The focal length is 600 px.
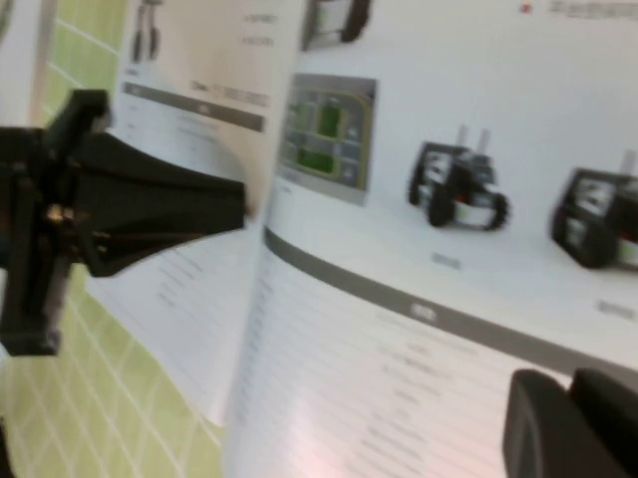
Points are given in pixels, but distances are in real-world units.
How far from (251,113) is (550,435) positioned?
19.7 cm

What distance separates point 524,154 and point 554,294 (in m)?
0.036

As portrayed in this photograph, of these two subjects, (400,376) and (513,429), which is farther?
(400,376)

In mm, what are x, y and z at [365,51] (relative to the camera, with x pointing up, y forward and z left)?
(64, 192, -15)

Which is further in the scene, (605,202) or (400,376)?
(400,376)

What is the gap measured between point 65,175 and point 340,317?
5.11 inches

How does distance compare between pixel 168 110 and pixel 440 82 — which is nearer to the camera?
pixel 440 82

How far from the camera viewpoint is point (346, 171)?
0.652 ft

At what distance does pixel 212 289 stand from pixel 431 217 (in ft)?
0.456

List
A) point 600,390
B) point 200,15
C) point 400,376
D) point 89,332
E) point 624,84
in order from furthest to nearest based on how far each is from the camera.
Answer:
point 89,332
point 200,15
point 400,376
point 624,84
point 600,390

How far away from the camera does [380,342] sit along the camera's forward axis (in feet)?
0.629

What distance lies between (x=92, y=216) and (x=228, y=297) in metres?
0.068

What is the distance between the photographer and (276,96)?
24.1 cm

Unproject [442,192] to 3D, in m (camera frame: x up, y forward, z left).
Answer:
(0.017, 0.172, -0.036)

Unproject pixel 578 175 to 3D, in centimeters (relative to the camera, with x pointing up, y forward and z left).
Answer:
(1.9, 14.8, -6.3)

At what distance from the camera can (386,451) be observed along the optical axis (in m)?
0.193

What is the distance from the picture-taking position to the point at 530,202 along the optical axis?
156 millimetres

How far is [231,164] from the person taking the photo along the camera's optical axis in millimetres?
268

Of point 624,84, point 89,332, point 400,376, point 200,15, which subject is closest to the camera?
point 624,84

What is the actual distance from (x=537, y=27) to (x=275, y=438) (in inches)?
6.62

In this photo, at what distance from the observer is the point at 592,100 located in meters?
0.144

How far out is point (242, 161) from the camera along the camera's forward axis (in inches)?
10.29

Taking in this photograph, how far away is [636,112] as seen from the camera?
13.8 centimetres
